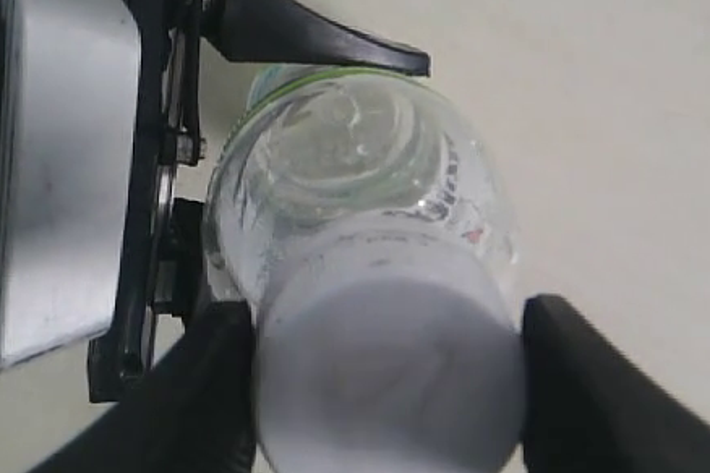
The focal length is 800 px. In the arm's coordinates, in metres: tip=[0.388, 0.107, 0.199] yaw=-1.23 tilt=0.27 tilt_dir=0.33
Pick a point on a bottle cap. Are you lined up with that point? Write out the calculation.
Bottle cap: pixel (388, 387)
Spot straight below the gripper: (387, 360)
Offset right in the picture ≈ -0.001 m
Offset up in the picture ≈ 0.003 m
Picture right, in the arm's axes = (cos(yaw), sin(yaw)) = (cos(-1.23), sin(-1.23)) = (0.334, -0.942)
Picture up, in the arm's axes = (-sin(yaw), cos(yaw)) = (0.942, 0.334)
Move = offset right × picture right + offset up × picture up = -0.001 × (0.334, -0.942) + 0.003 × (0.942, 0.334) = (0.002, 0.002) m
Goal = tip + move = (0.388, 0.107) + (0.002, 0.002) = (0.390, 0.109) m
Length of the move = √(0.002² + 0.002²) = 0.003 m
Lined up (within 0.02 m)? 0.003 < 0.02, so yes
